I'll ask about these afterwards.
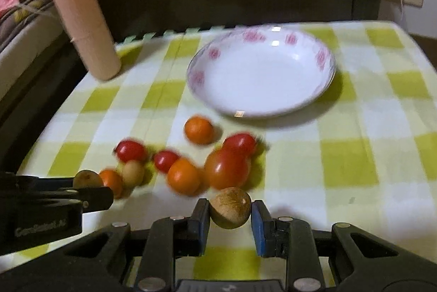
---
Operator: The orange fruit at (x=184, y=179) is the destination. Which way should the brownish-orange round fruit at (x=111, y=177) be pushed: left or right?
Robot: right
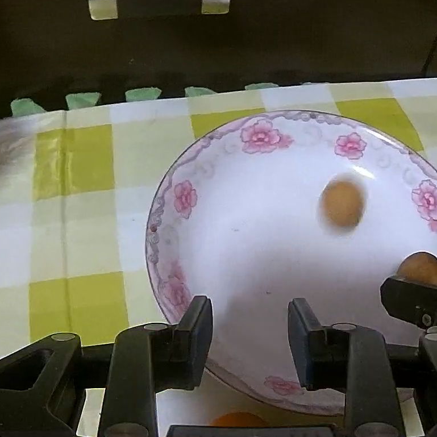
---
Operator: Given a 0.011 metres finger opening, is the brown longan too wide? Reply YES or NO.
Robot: YES
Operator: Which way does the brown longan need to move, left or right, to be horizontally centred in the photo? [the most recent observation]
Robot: left
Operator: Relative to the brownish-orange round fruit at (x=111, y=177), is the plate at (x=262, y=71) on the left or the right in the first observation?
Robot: right
